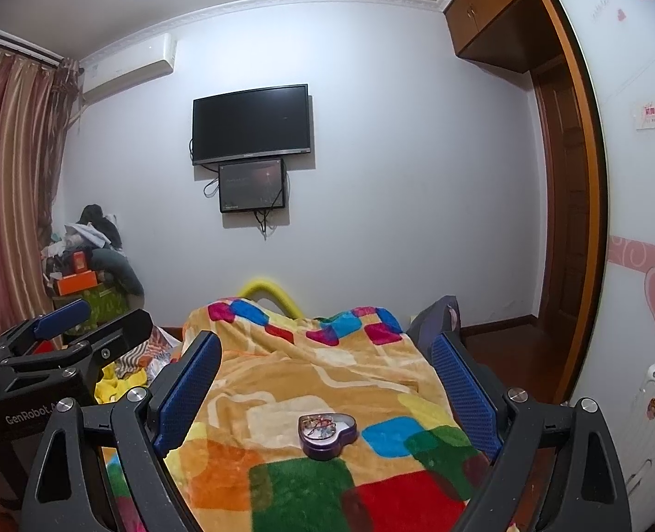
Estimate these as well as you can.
Euclidean the spot at (x=493, y=344)–the spot at (x=411, y=486) (feet): 5.8
foreground pick, the spot at (x=411, y=486) vs the spot at (x=186, y=65): spot at (x=411, y=486)
distance camera to the spot at (x=493, y=344) (feet): 5.5
farther of the spot at (x=365, y=336) and the spot at (x=311, y=53): spot at (x=311, y=53)
depth reading for the spot at (x=191, y=156) (feet): 5.1
3D dist the spot at (x=186, y=65) to the spot at (x=294, y=167) (feet): 3.6
